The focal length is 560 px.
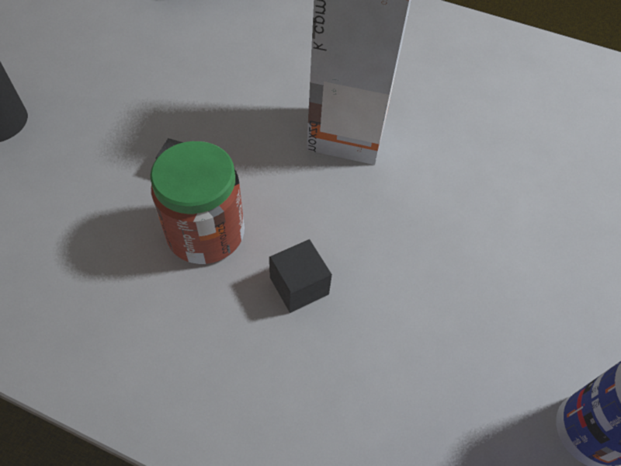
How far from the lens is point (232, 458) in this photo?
0.440 metres

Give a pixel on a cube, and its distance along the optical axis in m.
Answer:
(300,275), 0.484 m

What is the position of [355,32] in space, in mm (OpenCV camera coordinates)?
(38, -171, 475)

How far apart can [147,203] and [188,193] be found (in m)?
0.129

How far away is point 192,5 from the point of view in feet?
2.452

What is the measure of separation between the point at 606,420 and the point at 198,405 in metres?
0.309

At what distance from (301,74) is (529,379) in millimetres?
426

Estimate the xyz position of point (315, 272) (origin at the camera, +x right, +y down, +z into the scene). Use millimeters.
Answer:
(4, 35, 486)

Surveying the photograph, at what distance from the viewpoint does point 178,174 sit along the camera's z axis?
46.9 centimetres

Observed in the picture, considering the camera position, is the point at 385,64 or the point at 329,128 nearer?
the point at 385,64

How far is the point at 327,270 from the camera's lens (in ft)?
1.601

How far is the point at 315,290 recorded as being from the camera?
0.498m

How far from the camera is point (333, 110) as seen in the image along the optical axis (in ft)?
1.826

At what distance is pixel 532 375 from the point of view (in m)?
0.486

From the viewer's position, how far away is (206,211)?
0.468m

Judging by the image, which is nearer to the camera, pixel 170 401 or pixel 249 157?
pixel 170 401

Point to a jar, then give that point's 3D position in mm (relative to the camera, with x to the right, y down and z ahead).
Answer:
[198, 201], at (-91, -26, 454)

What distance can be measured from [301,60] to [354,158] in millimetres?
170

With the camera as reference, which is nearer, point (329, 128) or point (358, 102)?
point (358, 102)
